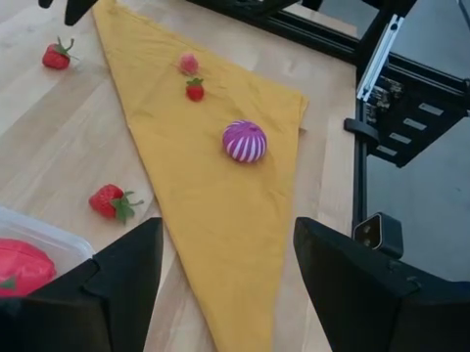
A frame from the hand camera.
Locate the pink ball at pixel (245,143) first; is the strawberry at pixel (110,204) on its left or right side in the image?
Answer:
left
To close up the space between the gripper and the red toy fruit at pixel (3,269), which way should the gripper move sideways?
Answer:
left
Relative to the pink ball, is the red toy fruit at pixel (3,269) closer to or farther from the camera?
Answer:
closer
Toward the red toy fruit at pixel (3,269) in the image: is the strawberry at pixel (110,204) moved up or down?
Answer:
down
Against the strawberry at pixel (110,204), is the pink ball down or up in the picture?
Answer:
up
Would advancing the gripper 0.4 m along its pointing direction carry the fingertips beyond the point level with the strawberry at pixel (110,204)?
Answer:
yes
